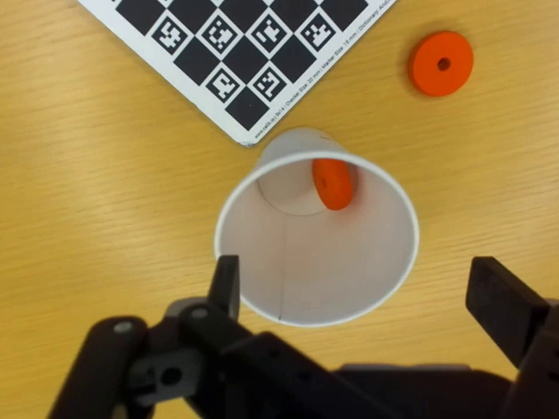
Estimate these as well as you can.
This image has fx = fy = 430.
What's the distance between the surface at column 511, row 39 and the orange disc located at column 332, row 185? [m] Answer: 0.138 m
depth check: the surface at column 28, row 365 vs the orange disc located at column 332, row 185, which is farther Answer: the surface at column 28, row 365
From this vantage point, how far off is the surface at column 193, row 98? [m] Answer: 0.260 m
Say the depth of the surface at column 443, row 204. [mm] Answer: 301 mm
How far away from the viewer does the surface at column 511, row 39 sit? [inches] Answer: 10.2 in
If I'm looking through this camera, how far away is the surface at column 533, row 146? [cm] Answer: 28.5 cm
